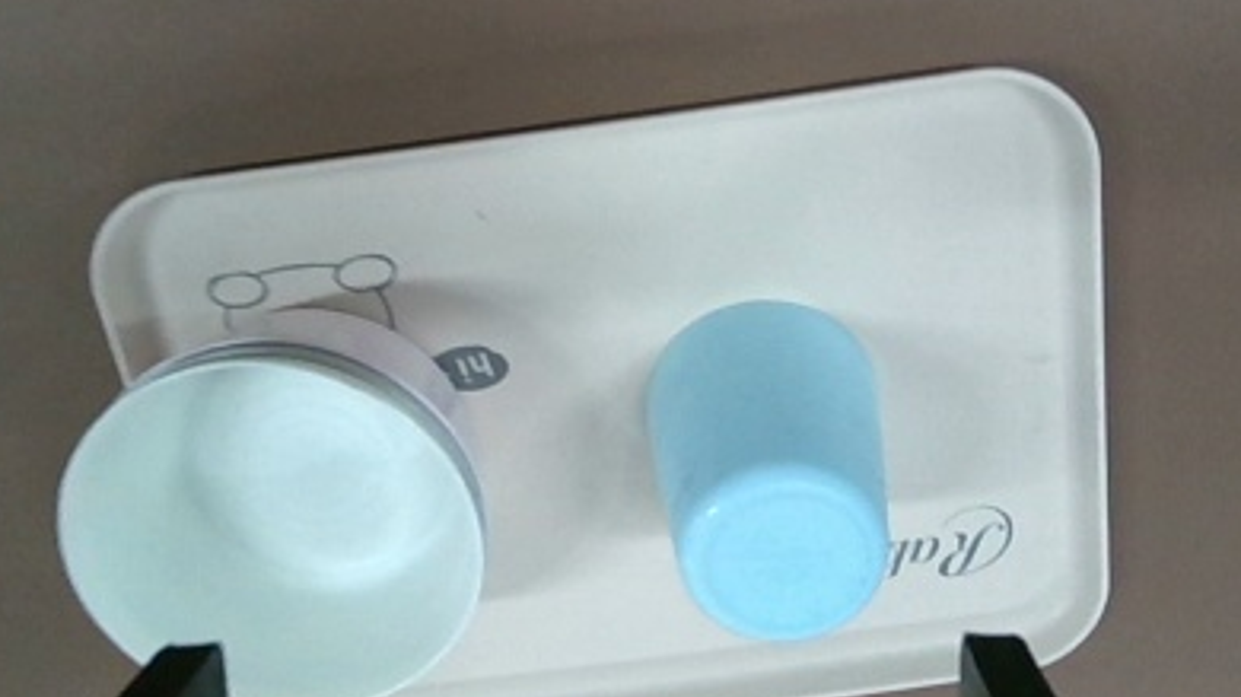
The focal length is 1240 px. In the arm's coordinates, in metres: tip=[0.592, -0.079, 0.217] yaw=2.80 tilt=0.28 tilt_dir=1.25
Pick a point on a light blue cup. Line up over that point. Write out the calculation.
Light blue cup: pixel (765, 396)
Where the gripper would land: (636, 139)
Error right in the picture: about 0.034 m
Error up in the picture: about -0.061 m
Picture right, in the arm's axes = (cos(yaw), sin(yaw)) = (cos(2.80), sin(2.80)) = (-0.942, 0.335)
Picture up, in the arm's axes = (-sin(yaw), cos(yaw)) = (-0.335, -0.942)
Move = error right * picture right + error up * picture up = 0.034 * (-0.942, 0.335) + (-0.061) * (-0.335, -0.942) = (-0.012, 0.069) m
Target = tip + move = (0.592, -0.079) + (-0.012, 0.069) = (0.580, -0.010) m
Distance to move = sqrt((-0.012)^2 + 0.069^2) = 0.070 m
Already lined up (within 0.02 m)? 0.070 >= 0.02, so no
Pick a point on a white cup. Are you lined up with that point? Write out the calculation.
White cup: pixel (268, 501)
Where the gripper would land: (636, 139)
Error right in the picture: about -0.121 m
Error up in the picture: about -0.113 m
Picture right, in the arm's axes = (cos(yaw), sin(yaw)) = (cos(2.80), sin(2.80)) = (-0.942, 0.335)
Picture up, in the arm's axes = (-sin(yaw), cos(yaw)) = (-0.335, -0.942)
Move = error right * picture right + error up * picture up = -0.121 * (-0.942, 0.335) + (-0.113) * (-0.335, -0.942) = (0.152, 0.066) m
Target = tip + move = (0.592, -0.079) + (0.152, 0.066) = (0.744, -0.013) m
Distance to move = sqrt(0.152^2 + 0.066^2) = 0.166 m
Lined up (within 0.02 m)? 0.166 >= 0.02, so no
